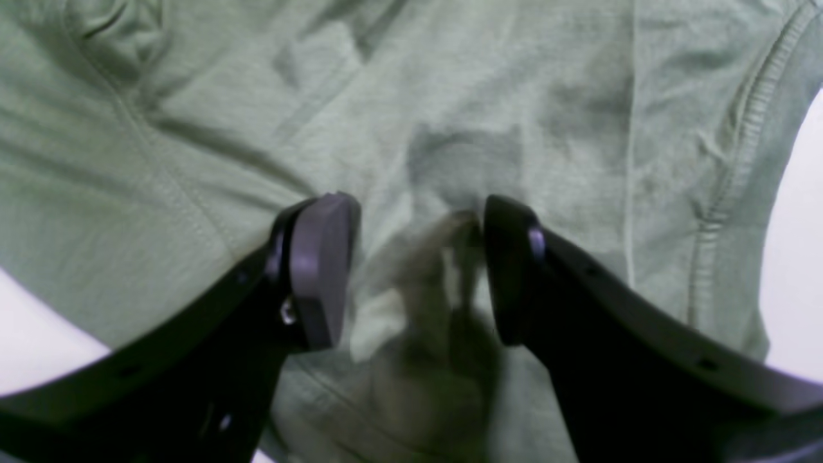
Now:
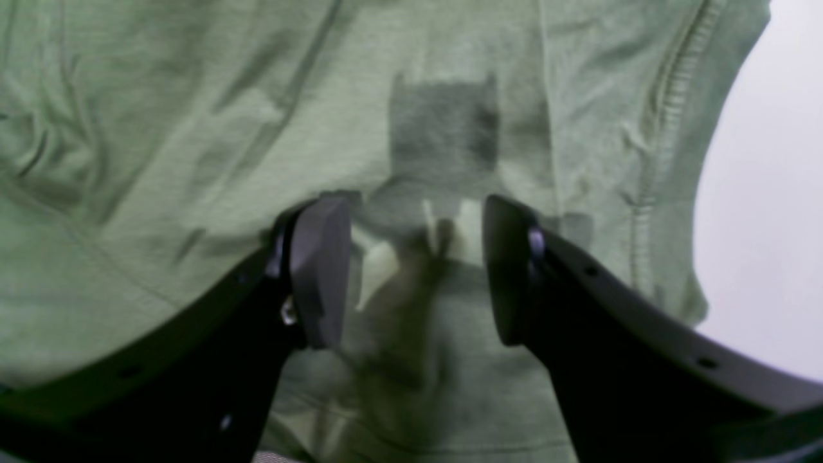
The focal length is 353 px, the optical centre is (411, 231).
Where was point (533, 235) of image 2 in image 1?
on the gripper
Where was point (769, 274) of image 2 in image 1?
out of view
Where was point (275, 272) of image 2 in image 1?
on the gripper
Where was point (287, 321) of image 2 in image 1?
on the gripper
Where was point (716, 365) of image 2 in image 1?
on the gripper
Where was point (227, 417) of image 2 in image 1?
on the gripper
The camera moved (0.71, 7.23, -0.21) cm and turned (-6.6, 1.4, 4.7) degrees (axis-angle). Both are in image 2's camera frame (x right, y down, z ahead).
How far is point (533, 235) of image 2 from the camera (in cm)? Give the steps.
Same point in image 1: it moves with the camera, so can't triangulate
Estimated depth ≈ 8.4 cm
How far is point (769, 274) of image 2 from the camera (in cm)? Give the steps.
Same point in image 1: out of view, so can't triangulate
Estimated depth ≈ 19.2 cm
